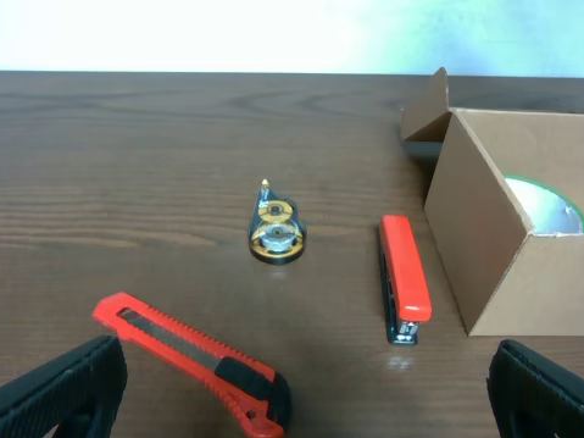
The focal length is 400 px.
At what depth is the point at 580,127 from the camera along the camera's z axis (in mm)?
292

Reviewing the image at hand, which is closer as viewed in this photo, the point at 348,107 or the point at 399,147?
the point at 399,147

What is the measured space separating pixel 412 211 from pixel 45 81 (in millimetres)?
510

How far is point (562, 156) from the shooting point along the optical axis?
1.015 ft

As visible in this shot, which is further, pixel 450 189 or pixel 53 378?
pixel 450 189

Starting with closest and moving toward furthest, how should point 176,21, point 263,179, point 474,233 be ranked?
point 474,233 → point 263,179 → point 176,21

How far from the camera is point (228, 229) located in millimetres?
335

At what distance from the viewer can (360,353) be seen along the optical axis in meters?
0.252

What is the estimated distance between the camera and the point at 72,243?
31.9cm

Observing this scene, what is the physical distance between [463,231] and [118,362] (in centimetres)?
23.5

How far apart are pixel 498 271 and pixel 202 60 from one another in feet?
1.627

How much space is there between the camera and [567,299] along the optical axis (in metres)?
0.229

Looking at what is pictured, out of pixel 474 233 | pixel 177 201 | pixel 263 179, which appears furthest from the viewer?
pixel 263 179

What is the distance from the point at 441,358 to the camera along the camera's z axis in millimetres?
251

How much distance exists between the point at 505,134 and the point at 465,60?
0.338m

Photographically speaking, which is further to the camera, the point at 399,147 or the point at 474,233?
the point at 399,147

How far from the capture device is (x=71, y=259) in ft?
1.008

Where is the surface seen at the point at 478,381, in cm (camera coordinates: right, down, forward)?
(11.6, 10.1, 23.9)

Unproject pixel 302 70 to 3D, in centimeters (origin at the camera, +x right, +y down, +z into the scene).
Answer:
(1.6, -21.9, 58.2)

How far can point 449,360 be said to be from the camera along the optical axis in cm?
25.0

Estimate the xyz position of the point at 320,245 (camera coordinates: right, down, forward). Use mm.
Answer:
(23, 22, 323)

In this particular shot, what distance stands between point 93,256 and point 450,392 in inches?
10.67

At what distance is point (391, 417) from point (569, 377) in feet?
0.565
